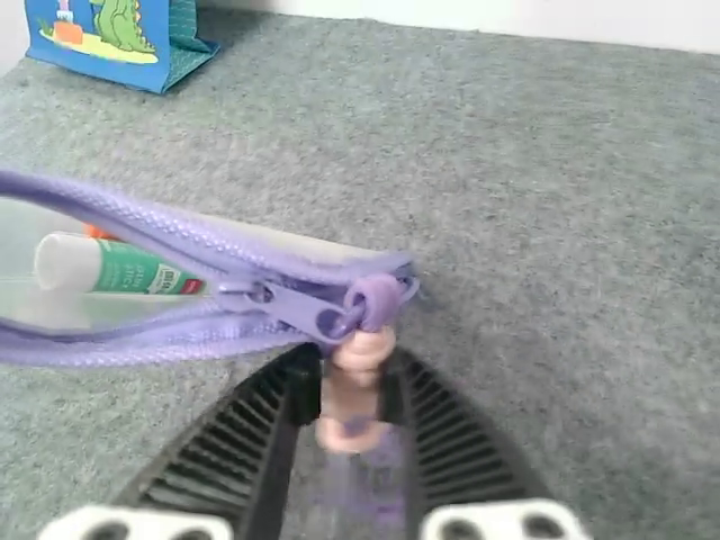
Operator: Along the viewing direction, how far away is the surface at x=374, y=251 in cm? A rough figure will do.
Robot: ~32 cm
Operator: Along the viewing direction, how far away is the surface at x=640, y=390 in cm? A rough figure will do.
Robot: ~24 cm
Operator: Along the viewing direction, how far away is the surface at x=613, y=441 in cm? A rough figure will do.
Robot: ~23 cm
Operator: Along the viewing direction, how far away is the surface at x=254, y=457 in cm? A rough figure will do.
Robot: ~9 cm
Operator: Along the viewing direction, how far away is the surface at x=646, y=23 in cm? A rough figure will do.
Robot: ~37 cm
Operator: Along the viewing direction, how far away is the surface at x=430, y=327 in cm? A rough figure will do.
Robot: ~28 cm
